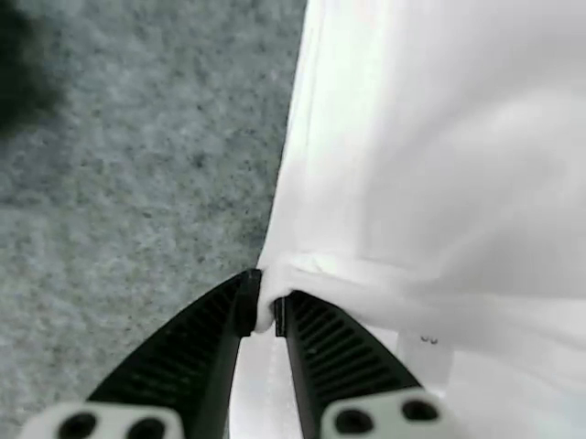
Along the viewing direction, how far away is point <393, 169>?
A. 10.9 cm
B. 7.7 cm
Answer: A
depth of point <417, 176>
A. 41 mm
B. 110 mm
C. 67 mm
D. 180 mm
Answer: B
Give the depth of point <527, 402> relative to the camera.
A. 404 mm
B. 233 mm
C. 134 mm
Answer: C
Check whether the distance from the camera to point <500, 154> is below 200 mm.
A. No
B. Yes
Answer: B
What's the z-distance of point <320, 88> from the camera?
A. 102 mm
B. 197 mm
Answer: A
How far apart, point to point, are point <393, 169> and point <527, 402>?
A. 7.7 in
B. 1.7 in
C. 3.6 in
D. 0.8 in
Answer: C
